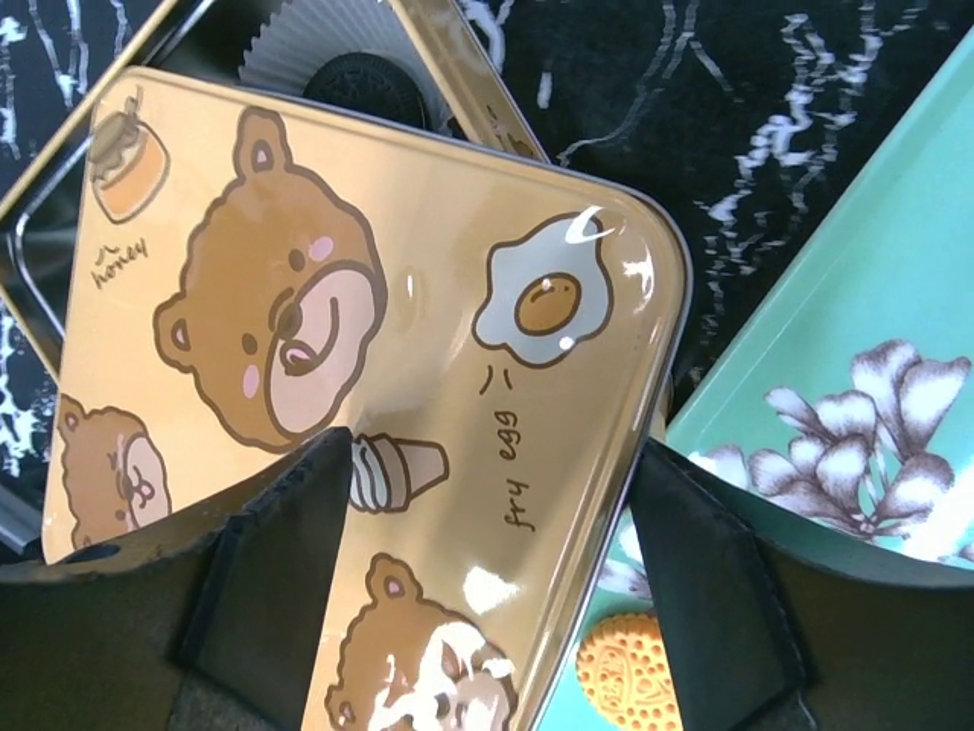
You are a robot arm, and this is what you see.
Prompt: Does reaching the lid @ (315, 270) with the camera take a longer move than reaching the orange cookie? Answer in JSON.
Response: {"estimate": "no"}

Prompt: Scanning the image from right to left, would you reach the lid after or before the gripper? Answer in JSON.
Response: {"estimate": "after"}

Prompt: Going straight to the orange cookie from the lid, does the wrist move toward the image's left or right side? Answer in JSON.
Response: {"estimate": "right"}

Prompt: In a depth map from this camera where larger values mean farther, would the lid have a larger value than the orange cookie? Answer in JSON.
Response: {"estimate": "no"}

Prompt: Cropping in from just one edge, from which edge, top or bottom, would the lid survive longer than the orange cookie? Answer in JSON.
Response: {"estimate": "bottom"}

